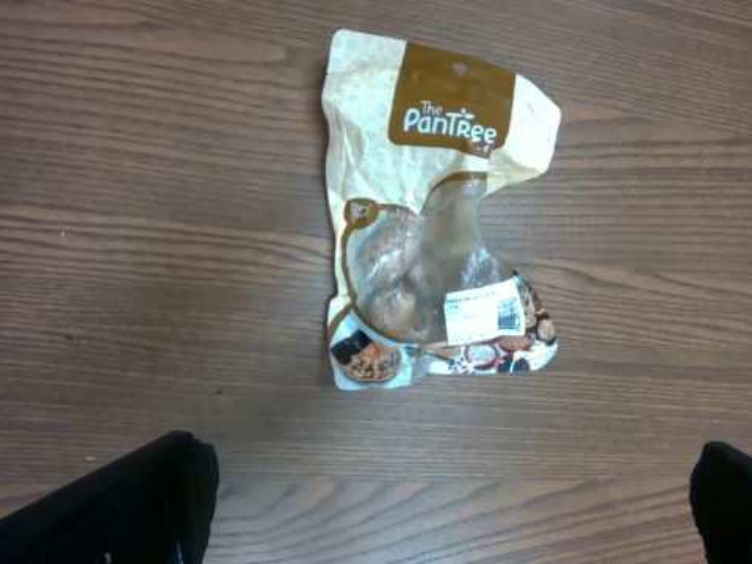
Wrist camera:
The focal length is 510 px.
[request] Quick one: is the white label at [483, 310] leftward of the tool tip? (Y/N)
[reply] N
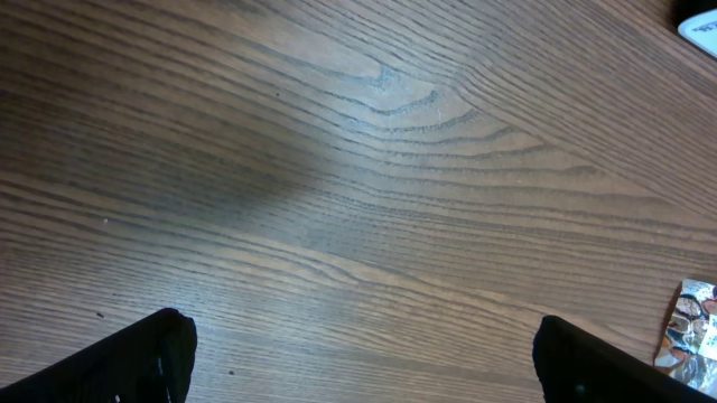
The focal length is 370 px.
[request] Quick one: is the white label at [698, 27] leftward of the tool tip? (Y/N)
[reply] N
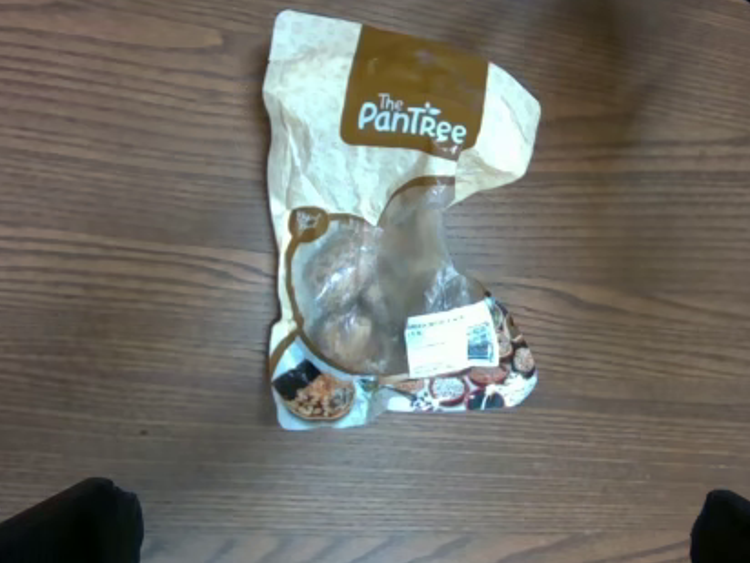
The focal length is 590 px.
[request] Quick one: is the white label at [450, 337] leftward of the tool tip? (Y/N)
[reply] N
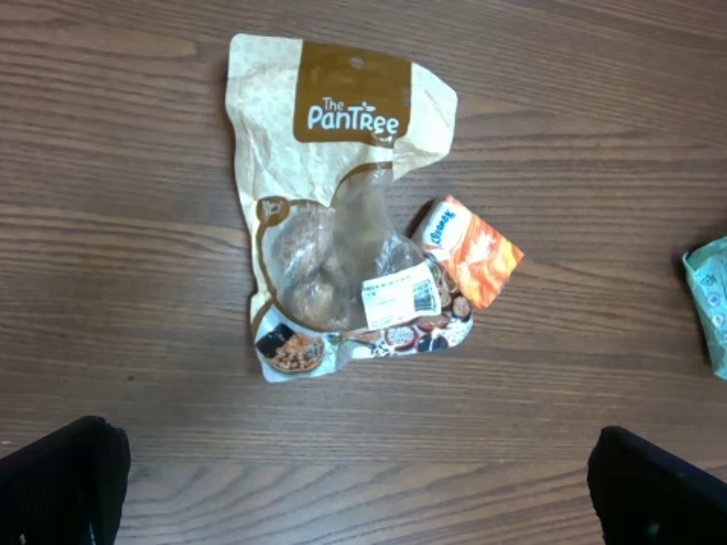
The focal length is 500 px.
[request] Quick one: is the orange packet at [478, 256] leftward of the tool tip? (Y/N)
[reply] N
